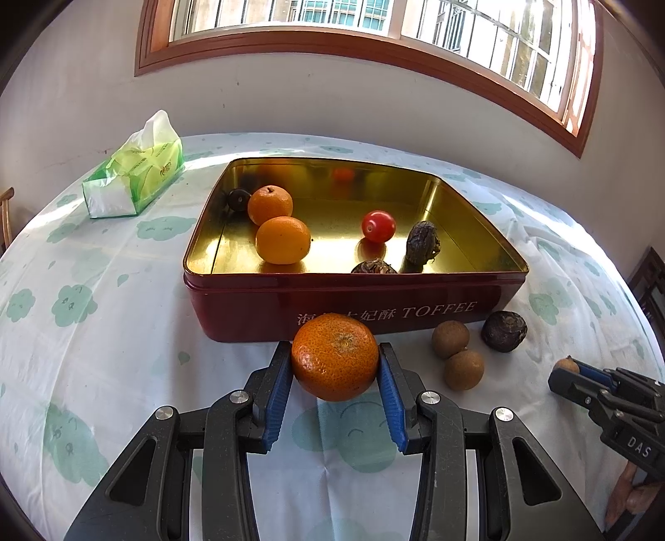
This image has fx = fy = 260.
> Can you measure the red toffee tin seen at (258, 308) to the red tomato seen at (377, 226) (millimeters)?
133 millimeters
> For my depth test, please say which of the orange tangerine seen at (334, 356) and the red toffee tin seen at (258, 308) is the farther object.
The red toffee tin
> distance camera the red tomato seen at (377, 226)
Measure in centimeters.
21.4 centimeters
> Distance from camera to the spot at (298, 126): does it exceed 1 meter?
Nope
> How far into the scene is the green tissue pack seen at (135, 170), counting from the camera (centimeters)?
19.8 centimeters
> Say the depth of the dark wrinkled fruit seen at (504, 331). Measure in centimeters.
14.9 centimeters
